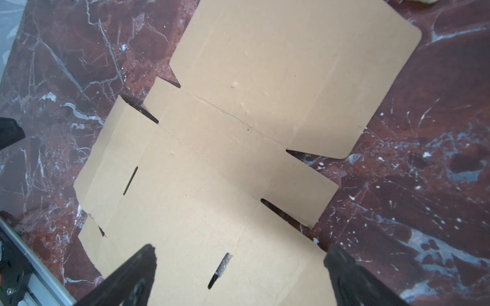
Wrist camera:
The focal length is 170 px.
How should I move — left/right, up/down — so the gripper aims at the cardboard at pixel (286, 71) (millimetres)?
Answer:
right 47 and up 80
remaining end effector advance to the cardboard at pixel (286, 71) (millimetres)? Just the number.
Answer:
132
